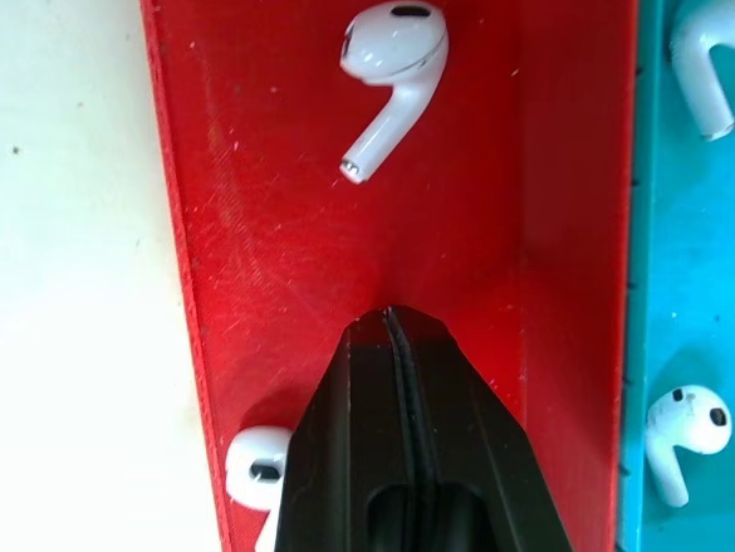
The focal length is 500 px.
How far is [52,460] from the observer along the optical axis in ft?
0.351

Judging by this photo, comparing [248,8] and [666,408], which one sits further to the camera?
[666,408]

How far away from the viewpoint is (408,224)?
10.1 centimetres

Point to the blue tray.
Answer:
(699,296)

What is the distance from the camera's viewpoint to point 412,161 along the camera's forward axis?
9.9 cm

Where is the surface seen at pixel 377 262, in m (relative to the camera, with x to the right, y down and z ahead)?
(0.002, -0.003, 0.102)

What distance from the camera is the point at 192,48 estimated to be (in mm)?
91

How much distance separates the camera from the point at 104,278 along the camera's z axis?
0.101 metres

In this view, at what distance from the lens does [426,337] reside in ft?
0.272

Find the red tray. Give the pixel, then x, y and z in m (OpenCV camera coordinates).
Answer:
[265, 231], at (-0.020, -0.009, 0.099)

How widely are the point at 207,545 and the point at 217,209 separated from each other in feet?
0.260

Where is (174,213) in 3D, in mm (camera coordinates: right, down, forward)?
(-38, -12, 97)

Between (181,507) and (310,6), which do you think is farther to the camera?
(181,507)

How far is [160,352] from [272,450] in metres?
0.032

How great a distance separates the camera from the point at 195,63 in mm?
92

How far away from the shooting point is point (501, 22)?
0.313 feet

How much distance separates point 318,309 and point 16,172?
0.212 ft

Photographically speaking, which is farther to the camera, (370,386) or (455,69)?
(455,69)

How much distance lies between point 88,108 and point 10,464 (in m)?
0.078
